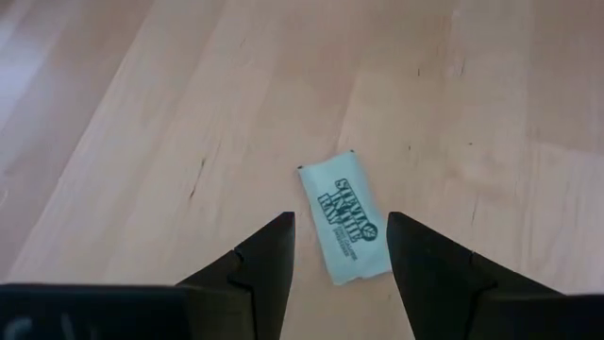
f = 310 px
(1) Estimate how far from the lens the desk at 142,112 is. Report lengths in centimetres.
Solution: 17.2 centimetres
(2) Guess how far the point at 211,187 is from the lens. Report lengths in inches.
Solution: 6.2 inches
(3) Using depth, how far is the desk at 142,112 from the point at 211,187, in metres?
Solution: 0.063 metres
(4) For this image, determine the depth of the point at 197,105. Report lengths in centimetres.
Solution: 17.3 centimetres
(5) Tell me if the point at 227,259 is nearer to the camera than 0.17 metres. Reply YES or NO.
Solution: YES
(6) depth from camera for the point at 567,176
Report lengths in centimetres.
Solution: 15.4 centimetres
